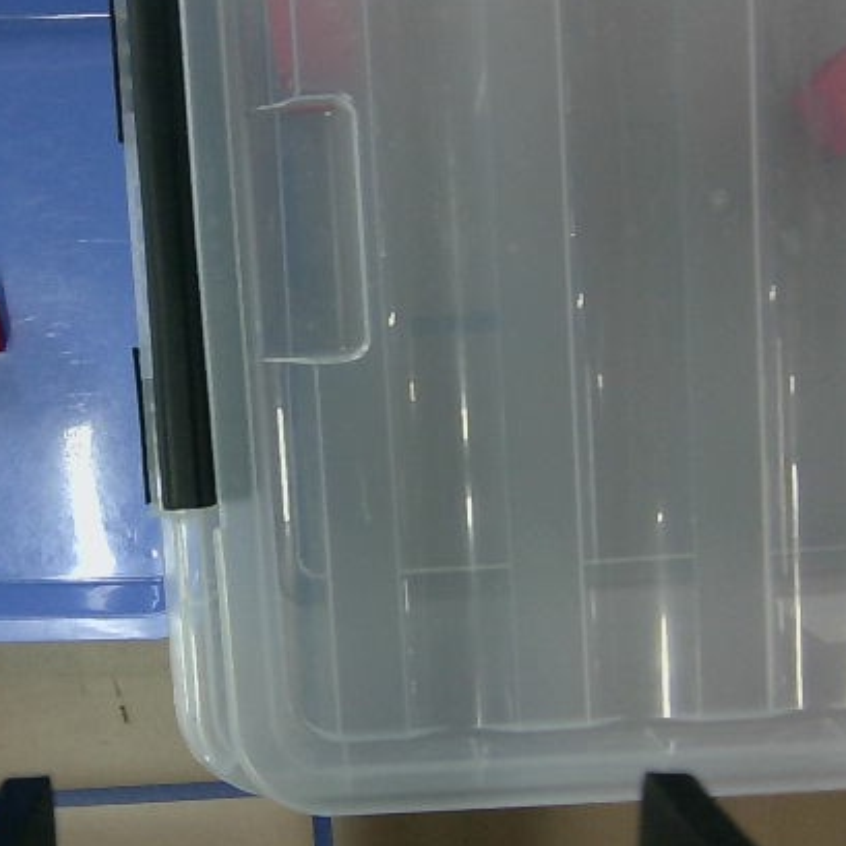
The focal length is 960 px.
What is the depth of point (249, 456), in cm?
31.6
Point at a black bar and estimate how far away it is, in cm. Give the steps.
Position in the image: (183, 427)
Endpoints: (144, 231), (193, 227)
Size in pixels = √((193 − 144)² + (231 − 227)²) = 49 px
Actual size ≈ 1.6 cm
Depth = focal length × actual size ÷ size in pixels = 960 × 1.6 ÷ 49 = 31.3 cm
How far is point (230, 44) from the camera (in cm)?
30.9
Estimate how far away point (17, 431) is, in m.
0.490
